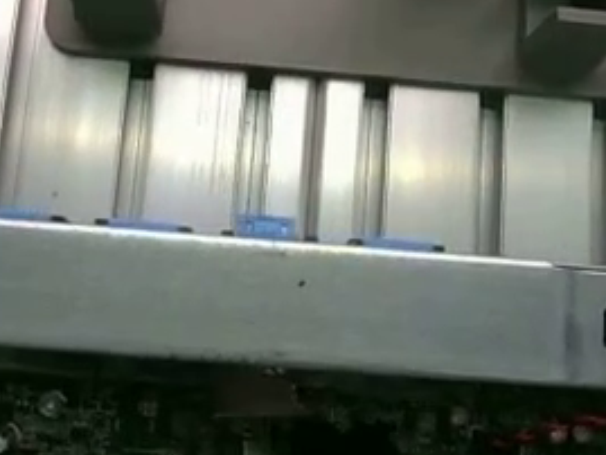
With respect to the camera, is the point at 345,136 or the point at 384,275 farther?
the point at 345,136

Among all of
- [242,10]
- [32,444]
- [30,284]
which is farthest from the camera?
[242,10]

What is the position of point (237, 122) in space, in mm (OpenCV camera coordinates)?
(-22, -36, 300)

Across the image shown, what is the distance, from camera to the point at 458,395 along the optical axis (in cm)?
26.9

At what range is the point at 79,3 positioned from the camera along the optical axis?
0.275m

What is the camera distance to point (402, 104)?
0.304m

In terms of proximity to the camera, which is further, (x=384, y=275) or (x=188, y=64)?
(x=188, y=64)

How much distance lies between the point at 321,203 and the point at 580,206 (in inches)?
3.48

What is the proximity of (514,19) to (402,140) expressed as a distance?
59 mm

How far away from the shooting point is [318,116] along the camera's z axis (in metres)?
0.302

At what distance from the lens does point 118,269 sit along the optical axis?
119mm

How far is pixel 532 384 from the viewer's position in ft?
0.400

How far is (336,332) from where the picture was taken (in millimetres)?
119

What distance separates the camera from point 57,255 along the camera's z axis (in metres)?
0.118

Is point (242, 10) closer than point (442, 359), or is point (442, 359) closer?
point (442, 359)

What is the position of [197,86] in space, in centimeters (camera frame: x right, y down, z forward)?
(-3.6, -4.8, 30.0)

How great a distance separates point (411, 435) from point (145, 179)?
0.388 ft

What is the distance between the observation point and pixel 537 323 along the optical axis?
0.122 metres

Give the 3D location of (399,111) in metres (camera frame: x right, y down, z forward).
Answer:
(0.033, -0.040, 0.303)

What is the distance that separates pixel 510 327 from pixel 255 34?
199 millimetres

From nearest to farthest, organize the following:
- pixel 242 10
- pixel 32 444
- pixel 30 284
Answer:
pixel 30 284
pixel 32 444
pixel 242 10

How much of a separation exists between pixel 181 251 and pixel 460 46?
208 millimetres
